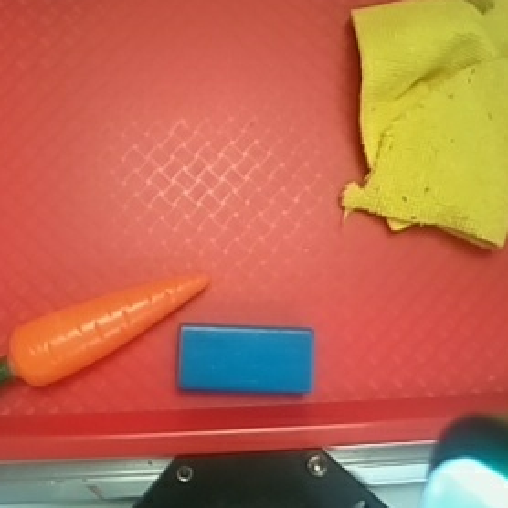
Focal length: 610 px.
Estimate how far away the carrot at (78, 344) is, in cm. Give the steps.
Physical size ≈ 2.8 cm
Endpoints: (64, 309), (87, 367)
Size in the image = √((87 - 64)² + (367 - 309)²) = 62 px
Distance from the camera = focal length × physical size / size in the image = 610 × 2.8 / 62 = 27.5 cm
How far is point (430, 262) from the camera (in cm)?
29.2
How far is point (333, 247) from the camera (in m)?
0.29
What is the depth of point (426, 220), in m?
0.28
